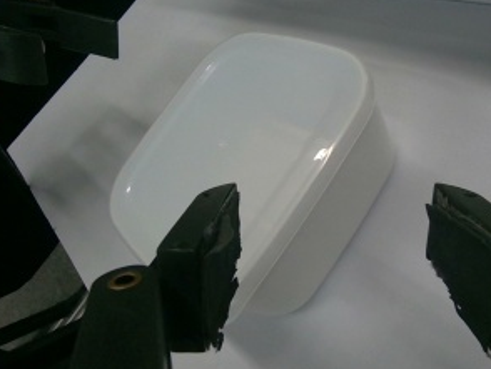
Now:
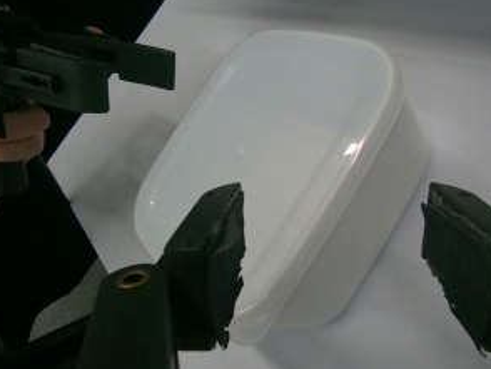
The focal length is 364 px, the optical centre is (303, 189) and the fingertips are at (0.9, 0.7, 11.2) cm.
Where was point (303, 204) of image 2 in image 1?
[277, 198]
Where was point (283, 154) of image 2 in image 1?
[260, 151]
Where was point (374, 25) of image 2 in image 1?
[350, 36]
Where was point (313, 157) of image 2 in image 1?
[288, 156]
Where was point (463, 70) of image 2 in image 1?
[428, 83]
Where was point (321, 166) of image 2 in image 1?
[295, 164]
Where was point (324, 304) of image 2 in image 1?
[293, 294]
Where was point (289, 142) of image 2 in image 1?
[266, 141]
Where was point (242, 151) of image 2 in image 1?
[222, 145]
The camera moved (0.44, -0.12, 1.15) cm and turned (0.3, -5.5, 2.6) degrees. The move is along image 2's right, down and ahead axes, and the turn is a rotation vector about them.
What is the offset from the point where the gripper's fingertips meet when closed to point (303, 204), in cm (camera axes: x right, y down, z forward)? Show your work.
In image 1: (277, 198)
Lens distortion: small, but the point shifts too little to triangulate reliably
Depth by eye: about 12.6 cm
Right of the camera = (x - centre x) * depth / focal length = (303 - 303) * 12.6 / 364 = 0.0 cm
Down from the camera = (y - centre y) * depth / focal length = (204 - 189) * 12.6 / 364 = 0.5 cm
From the fingertips = (right, down, depth) - fingertips = (0.0, 0.5, 12.6) - (0.9, 0.7, 11.2) = (-0.9, -0.2, 1.4) cm
If I closed now, would that point be between the fingertips? maybe
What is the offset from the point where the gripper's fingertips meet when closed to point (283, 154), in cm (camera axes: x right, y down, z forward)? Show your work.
In image 1: (260, 151)
Lens distortion: small, but the point shifts too little to triangulate reliably
Depth by eye: about 14.1 cm
Right of the camera = (x - centre x) * depth / focal length = (283 - 303) * 14.1 / 364 = -0.8 cm
Down from the camera = (y - centre y) * depth / focal length = (154 - 189) * 14.1 / 364 = -1.4 cm
From the fingertips = (right, down, depth) - fingertips = (-0.8, -1.4, 14.1) - (0.9, 0.7, 11.2) = (-1.7, -2.1, 2.9) cm
If I closed now, would that point be between the fingertips? no
